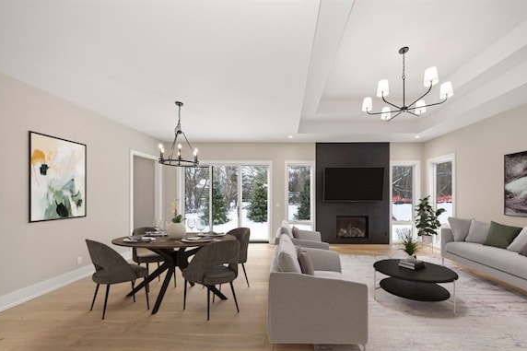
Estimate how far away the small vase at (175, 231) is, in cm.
313.7
